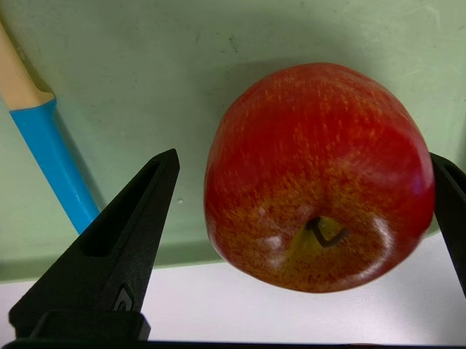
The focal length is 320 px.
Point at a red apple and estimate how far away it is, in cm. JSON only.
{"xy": [317, 179], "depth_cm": 8.0}
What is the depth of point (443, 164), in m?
0.10
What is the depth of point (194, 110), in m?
0.14
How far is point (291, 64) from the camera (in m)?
0.13
